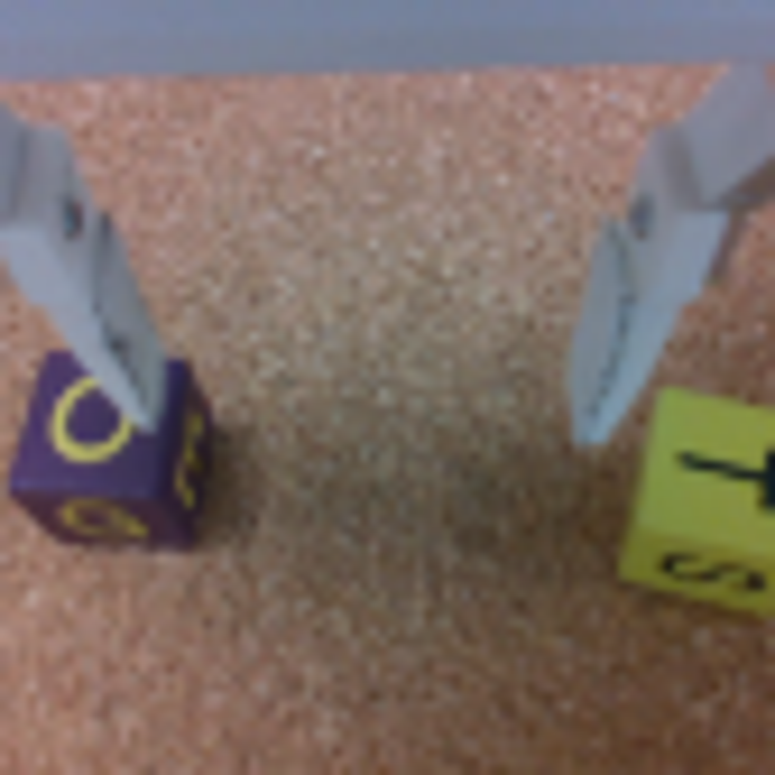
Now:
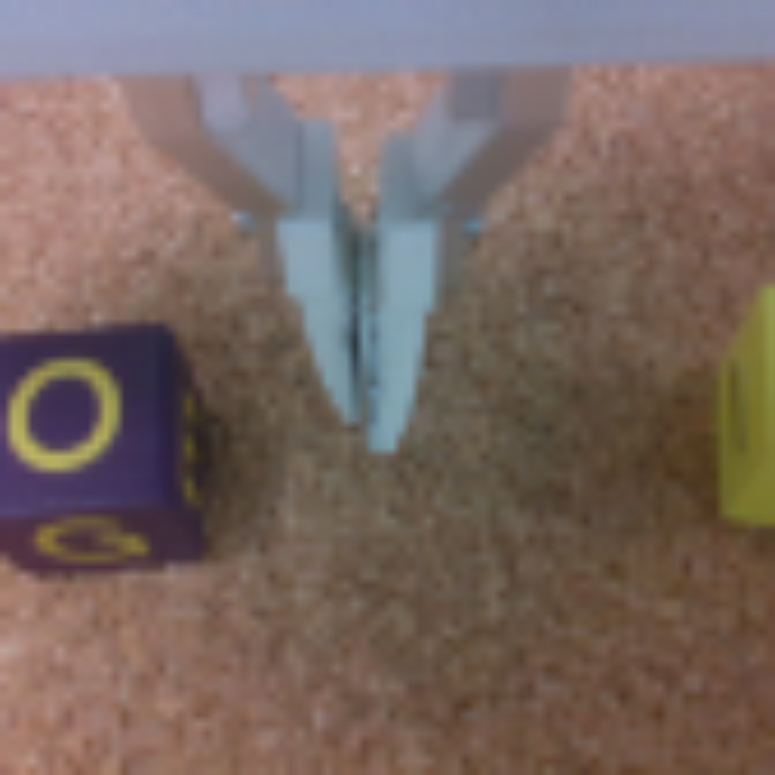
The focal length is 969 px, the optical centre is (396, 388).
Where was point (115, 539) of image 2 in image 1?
[121, 521]
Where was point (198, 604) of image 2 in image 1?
[181, 584]
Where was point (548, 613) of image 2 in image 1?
[459, 633]
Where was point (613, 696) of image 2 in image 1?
[498, 708]
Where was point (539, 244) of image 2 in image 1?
[515, 326]
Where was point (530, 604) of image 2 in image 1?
[446, 623]
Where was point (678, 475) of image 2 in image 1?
[590, 535]
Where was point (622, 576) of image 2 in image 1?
[526, 612]
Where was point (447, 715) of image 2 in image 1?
[360, 701]
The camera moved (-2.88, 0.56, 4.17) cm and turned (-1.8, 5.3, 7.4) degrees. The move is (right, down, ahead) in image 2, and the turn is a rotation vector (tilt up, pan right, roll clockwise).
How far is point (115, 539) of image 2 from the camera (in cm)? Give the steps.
Match in image 1: (121, 521)
Lens distortion: small
Corrected for the turn = (121, 521) rotated by (1.8, -5.3, -7.4) degrees = (41, 535)
Disparity in x = 41 − 115 = -74 px
Pixels from centre = 41 − 396 = -355 px
Depth = (focal length × move right − pixels from centre × move ahead) ÷ disparity = (969 × (-2.88) − (-355) × 4.17) ÷ (-74) = (-2790.72 − (-1480.35)) ÷ (-74) = -1310.37 ÷ (-74) = 17.7 cm
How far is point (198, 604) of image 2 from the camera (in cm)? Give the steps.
Match in image 1: (181, 584)
Lens distortion: small
Corrected for the turn = (181, 584) rotated by (1.8, -5.3, -7.4) degrees = (113, 589)
Disparity in x = 113 − 198 = -85 px
Pixels from centre = 113 − 396 = -283 px
Depth = (focal length × move right − pixels from centre × move ahead) ÷ disparity = (969 × (-2.88) − (-283) × 4.17) ÷ (-85) = (-2790.72 − (-1180.11)) ÷ (-85) = -1610.61 ÷ (-85) = 18.9 cm
